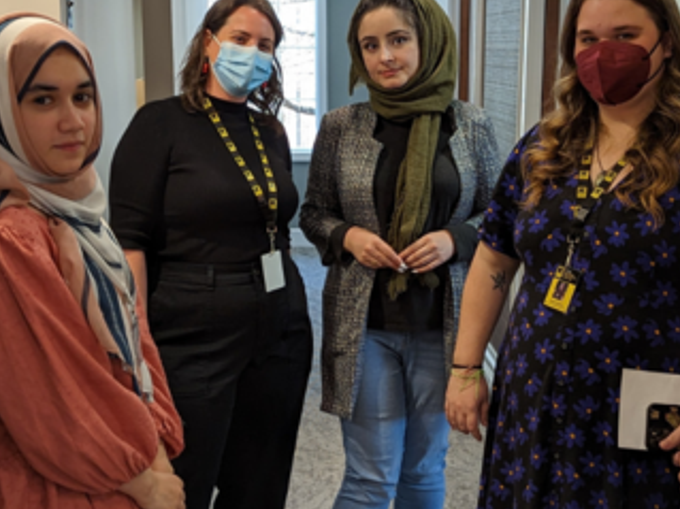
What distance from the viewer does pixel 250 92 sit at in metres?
2.04

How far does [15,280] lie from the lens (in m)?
1.13

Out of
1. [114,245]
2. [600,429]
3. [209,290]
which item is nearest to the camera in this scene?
[114,245]

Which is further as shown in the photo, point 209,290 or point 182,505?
point 209,290

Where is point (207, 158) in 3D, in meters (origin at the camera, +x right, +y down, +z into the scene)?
(-0.26, -0.19, 1.95)

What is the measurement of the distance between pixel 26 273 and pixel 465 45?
15.1 ft

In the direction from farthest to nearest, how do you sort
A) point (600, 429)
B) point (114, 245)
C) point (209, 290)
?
point (209, 290) > point (600, 429) > point (114, 245)

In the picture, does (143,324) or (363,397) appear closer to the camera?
(143,324)

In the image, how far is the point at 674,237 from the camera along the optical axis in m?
1.49

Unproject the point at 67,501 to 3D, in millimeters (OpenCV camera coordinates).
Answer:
(-326, 297, 1200)

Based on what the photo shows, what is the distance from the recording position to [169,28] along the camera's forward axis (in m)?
4.42

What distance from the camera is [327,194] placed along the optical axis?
224 cm

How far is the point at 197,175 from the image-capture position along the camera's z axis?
1.93 metres

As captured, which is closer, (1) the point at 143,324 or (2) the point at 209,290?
(1) the point at 143,324

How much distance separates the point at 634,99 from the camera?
159 centimetres

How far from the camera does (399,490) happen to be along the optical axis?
2.30 meters

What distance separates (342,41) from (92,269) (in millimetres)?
6869

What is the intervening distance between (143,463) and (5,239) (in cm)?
32

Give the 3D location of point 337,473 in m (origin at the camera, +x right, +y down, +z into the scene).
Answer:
(-0.01, 0.76, 3.42)

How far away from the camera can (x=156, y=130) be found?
1963 mm

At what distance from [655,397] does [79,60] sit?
0.97m

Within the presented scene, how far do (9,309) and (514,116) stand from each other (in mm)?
3058

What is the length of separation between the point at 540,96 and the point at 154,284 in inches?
80.9
